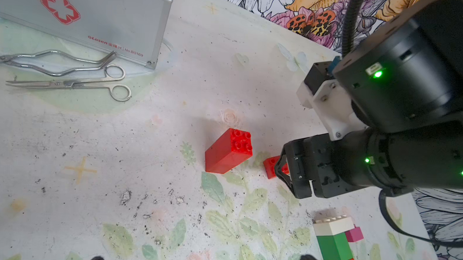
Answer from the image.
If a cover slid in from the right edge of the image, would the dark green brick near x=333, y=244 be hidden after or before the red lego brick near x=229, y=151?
before
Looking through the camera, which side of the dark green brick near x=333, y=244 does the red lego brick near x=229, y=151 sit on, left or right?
left
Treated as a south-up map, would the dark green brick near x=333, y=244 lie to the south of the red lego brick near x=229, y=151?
no
